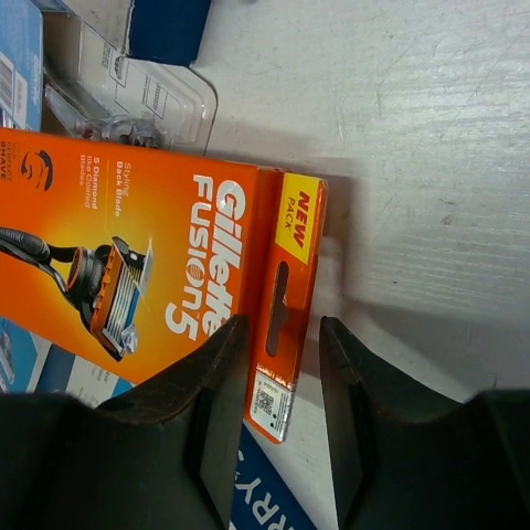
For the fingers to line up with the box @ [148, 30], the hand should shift 48 mm left.
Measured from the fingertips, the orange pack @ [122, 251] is 77 mm away.
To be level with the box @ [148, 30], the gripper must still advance 89 mm.
